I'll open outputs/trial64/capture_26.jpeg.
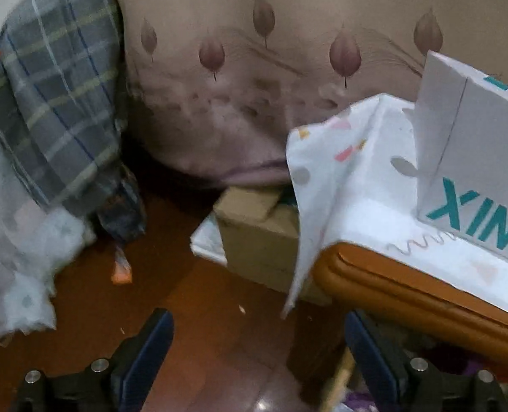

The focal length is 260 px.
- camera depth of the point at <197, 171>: 71.1 cm.
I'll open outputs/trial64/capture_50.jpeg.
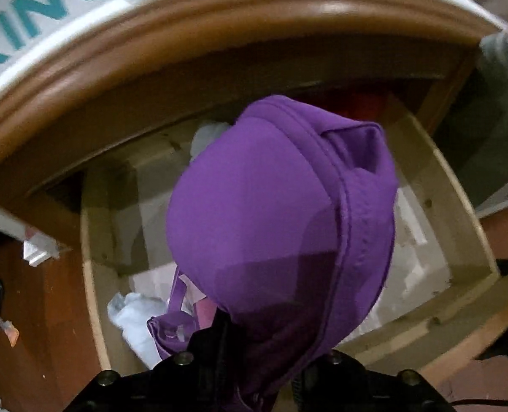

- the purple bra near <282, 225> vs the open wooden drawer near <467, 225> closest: The purple bra.
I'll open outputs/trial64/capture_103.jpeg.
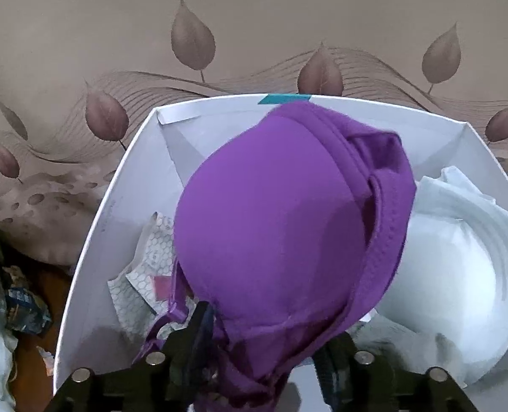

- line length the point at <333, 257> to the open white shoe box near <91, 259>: 11.5 cm.
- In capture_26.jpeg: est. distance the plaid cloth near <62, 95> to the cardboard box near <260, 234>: 66.3 cm.
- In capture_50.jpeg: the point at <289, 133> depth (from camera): 9.3 cm.
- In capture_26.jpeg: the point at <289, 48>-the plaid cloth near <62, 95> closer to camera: The point at <289, 48>.
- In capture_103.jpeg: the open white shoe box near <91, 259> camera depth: 11.3 cm.
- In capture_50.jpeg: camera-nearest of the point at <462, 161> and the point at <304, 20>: The point at <304, 20>.
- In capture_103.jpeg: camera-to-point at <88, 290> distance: 10.7 cm.
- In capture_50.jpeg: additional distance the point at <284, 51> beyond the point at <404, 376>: 6.8 cm.
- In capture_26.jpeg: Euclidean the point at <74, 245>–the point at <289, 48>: 81.7 cm.
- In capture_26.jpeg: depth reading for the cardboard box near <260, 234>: 53.4 cm.
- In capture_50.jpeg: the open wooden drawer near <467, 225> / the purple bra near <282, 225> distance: 23.3 cm.
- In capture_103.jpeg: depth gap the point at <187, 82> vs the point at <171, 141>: 8.3 cm.
